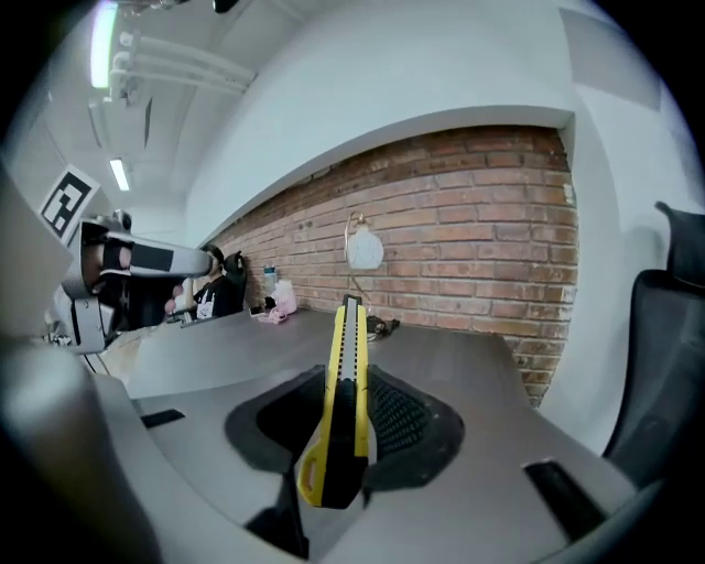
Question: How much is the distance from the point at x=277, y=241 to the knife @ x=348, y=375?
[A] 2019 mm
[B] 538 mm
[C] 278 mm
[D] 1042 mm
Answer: [D] 1042 mm

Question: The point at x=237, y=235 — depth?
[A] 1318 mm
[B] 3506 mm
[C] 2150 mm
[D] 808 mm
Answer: [A] 1318 mm

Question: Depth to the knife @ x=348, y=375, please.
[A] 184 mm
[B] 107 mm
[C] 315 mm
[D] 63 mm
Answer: [B] 107 mm

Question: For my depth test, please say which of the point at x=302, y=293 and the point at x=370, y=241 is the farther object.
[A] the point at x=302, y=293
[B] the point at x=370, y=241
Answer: [A] the point at x=302, y=293

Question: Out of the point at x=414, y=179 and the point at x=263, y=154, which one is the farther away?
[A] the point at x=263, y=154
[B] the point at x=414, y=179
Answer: [A] the point at x=263, y=154

